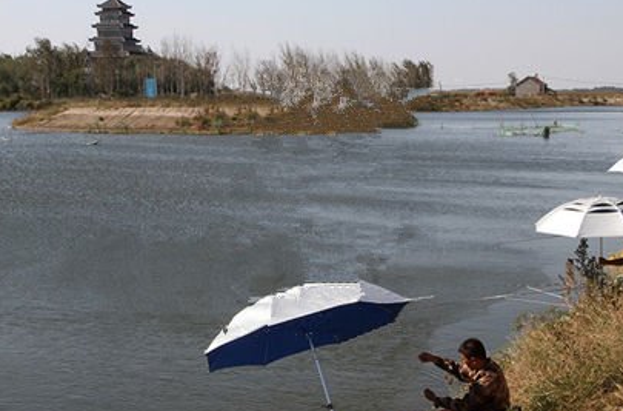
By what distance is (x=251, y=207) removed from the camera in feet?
112

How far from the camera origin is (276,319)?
8.26 metres

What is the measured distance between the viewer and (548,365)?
31.0 ft

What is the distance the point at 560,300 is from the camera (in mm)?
16928

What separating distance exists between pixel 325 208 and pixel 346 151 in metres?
34.7

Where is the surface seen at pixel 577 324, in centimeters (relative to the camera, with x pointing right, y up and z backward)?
(303, -135, -1048)

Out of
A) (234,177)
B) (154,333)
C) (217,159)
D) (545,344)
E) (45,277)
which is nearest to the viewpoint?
(545,344)

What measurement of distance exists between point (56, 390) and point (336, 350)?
4.34 m

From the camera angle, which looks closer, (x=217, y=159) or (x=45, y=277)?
(x=45, y=277)

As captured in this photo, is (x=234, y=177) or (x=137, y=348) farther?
(x=234, y=177)

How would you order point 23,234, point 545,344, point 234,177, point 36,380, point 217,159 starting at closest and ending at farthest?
point 545,344, point 36,380, point 23,234, point 234,177, point 217,159

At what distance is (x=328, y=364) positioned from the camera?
14.0 metres

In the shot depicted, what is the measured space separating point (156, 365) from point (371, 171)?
37085 mm

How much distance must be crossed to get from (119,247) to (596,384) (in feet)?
59.8

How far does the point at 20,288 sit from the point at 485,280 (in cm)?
997

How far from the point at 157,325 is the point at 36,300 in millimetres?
3325

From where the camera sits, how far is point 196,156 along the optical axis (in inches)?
2423

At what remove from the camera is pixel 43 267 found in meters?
22.1

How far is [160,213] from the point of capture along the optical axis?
106 feet

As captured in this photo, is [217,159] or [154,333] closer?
[154,333]

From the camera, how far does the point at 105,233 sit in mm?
27583

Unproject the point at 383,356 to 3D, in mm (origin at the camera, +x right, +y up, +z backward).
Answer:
(1128, -2353, -14325)

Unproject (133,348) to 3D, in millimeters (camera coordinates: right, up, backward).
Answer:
(-2941, -2358, -15077)
